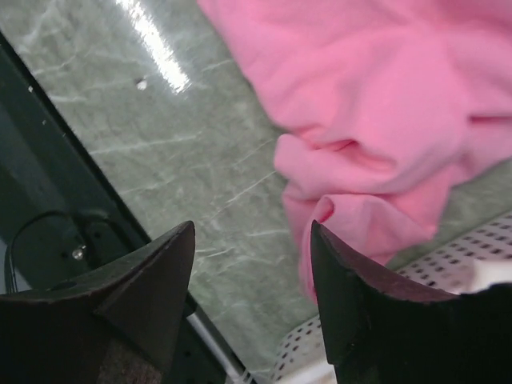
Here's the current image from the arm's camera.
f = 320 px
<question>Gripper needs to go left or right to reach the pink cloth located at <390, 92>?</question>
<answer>right</answer>
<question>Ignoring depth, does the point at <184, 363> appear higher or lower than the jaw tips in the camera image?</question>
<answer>lower</answer>
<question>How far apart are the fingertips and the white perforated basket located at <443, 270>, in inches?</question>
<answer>approximately 6.3 inches</answer>
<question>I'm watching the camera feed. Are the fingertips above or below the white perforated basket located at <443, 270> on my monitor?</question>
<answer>above</answer>
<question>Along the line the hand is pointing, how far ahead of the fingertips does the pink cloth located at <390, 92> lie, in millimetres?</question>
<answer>approximately 77 millimetres</answer>
